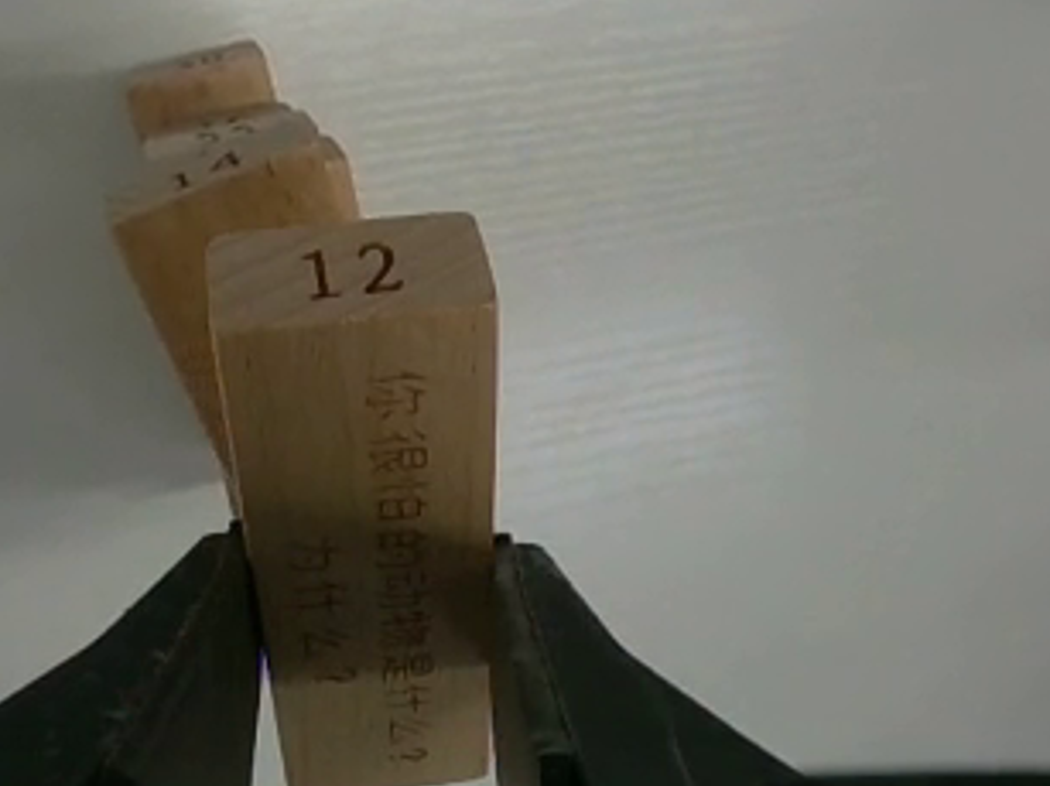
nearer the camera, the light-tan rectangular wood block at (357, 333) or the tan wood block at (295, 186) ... The light-tan rectangular wood block.
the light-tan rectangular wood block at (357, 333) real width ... 0.024 m.
